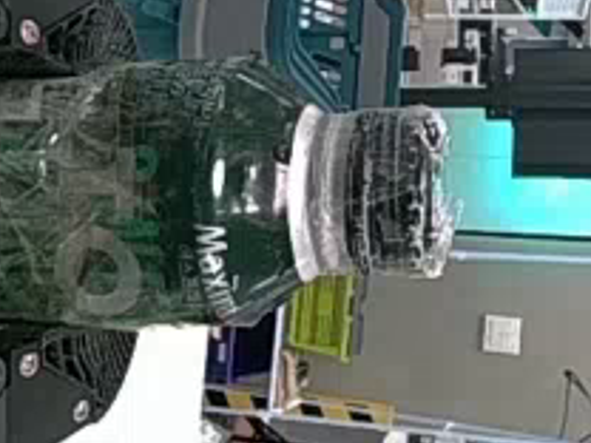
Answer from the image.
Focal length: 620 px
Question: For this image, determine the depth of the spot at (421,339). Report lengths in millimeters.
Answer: 2187

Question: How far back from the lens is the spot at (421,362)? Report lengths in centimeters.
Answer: 217.9

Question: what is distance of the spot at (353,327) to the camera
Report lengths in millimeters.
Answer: 2094

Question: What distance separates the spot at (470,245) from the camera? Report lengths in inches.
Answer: 86.1

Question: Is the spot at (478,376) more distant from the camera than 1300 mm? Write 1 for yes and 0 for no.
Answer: 1

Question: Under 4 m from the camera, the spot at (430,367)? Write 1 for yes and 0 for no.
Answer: 1

